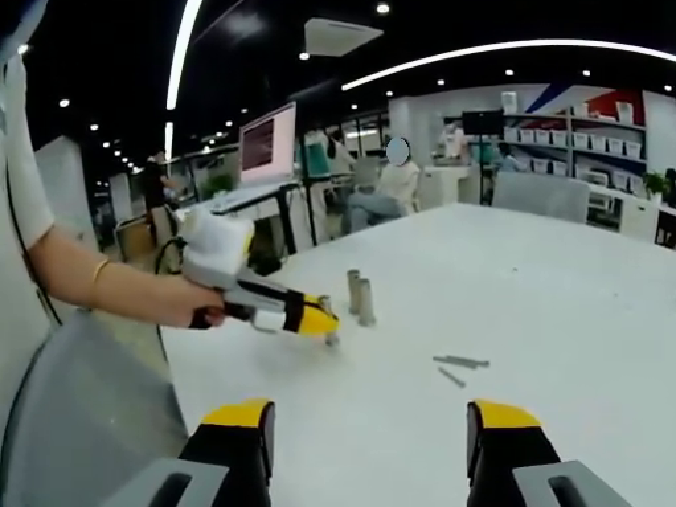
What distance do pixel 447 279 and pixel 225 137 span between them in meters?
5.775

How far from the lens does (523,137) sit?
4.103 m

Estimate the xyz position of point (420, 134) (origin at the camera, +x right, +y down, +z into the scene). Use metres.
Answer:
(1.724, -2.636, 5.556)

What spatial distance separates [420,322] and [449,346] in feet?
0.214

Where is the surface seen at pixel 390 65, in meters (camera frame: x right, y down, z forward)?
(0.862, -3.433, 4.191)

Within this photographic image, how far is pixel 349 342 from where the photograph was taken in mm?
351

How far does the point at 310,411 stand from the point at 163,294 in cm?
19.4

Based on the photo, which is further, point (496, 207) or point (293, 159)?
point (496, 207)

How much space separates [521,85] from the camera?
13.074 ft

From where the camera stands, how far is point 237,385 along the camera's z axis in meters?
0.293

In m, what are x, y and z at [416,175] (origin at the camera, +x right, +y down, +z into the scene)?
(0.698, -0.725, 2.429)

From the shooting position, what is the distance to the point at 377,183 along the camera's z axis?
2.636m

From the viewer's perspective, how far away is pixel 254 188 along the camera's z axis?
871 millimetres

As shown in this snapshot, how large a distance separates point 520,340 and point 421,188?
350.7cm

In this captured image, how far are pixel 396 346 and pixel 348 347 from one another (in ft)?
0.199

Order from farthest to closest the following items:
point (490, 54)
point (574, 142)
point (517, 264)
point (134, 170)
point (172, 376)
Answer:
point (134, 170) → point (490, 54) → point (574, 142) → point (517, 264) → point (172, 376)

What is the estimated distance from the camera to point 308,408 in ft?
0.826

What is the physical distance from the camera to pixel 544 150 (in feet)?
12.566

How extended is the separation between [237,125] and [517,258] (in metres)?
5.787

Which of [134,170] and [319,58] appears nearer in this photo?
[319,58]

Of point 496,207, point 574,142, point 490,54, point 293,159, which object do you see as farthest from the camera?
point 490,54

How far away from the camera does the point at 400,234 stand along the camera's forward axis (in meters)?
0.775
